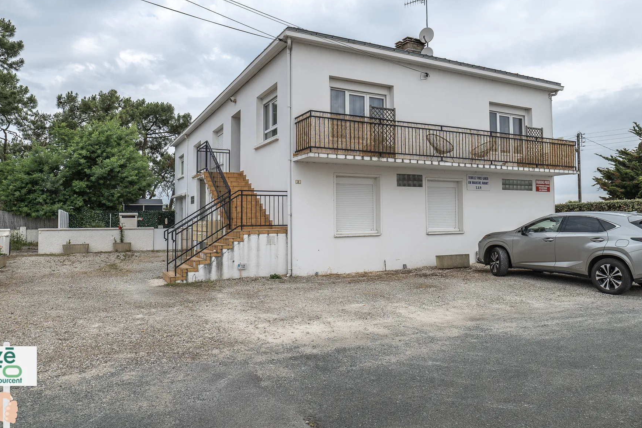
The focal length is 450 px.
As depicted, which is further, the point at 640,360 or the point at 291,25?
the point at 291,25

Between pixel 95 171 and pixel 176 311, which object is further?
pixel 95 171

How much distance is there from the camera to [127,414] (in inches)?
137

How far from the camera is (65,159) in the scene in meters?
22.1

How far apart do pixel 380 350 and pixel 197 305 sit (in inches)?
147

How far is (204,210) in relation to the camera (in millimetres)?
12235

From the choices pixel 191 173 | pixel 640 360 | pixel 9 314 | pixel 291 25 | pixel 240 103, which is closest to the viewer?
pixel 640 360

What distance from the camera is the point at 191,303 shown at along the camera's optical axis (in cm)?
789

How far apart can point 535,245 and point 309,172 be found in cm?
554

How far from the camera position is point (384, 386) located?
13.1ft

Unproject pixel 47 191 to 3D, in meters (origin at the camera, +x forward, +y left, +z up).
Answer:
(22.23, 13.43, 1.11)

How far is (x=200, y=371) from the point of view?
4.47 metres

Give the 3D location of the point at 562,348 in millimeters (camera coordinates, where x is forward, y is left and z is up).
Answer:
(5115, -2753, -1522)

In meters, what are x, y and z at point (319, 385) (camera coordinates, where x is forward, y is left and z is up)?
(4.05, 0.02, -1.52)

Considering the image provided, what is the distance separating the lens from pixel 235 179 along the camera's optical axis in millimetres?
14533

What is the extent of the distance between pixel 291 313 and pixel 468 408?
3.99 meters

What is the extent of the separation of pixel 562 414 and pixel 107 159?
23158 millimetres

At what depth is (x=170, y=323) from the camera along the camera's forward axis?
6.46 m

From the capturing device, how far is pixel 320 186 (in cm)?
1148

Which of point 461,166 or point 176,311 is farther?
point 461,166

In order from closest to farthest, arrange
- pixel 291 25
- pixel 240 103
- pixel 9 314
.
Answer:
pixel 9 314, pixel 291 25, pixel 240 103

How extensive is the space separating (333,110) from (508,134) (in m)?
5.75

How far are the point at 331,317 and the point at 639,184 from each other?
2208 centimetres
